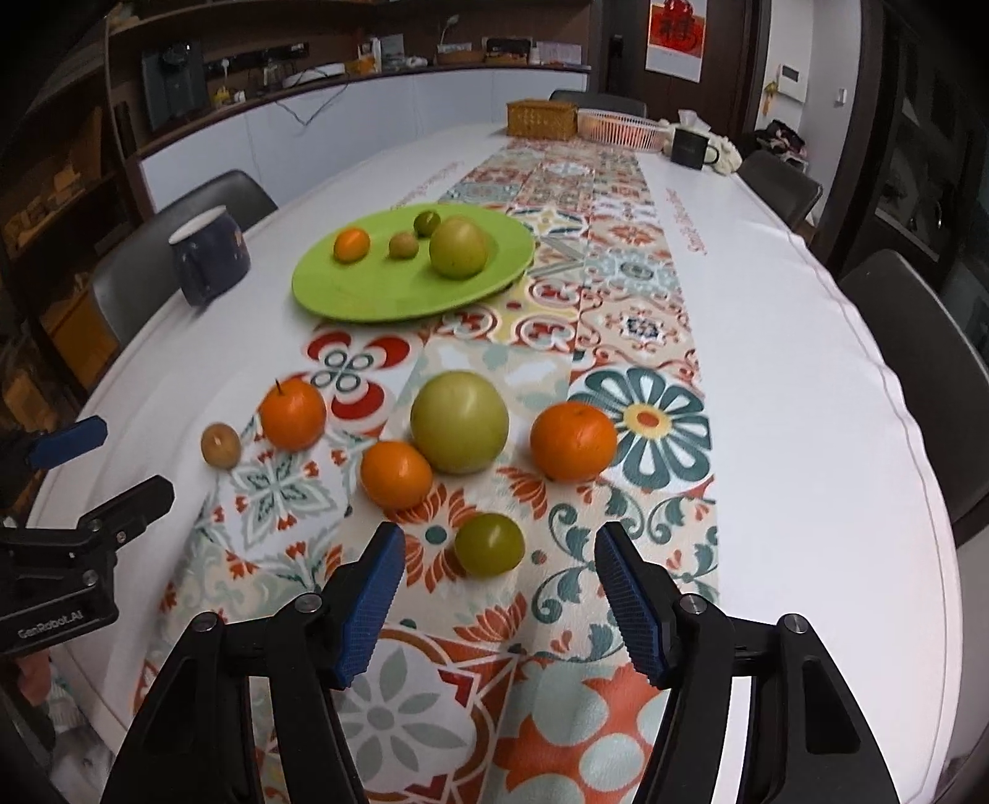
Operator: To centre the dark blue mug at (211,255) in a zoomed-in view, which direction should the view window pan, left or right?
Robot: left
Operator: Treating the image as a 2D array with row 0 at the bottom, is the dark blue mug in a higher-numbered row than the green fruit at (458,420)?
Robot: yes
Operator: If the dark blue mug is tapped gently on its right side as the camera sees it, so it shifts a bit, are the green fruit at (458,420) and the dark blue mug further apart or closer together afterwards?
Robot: further apart
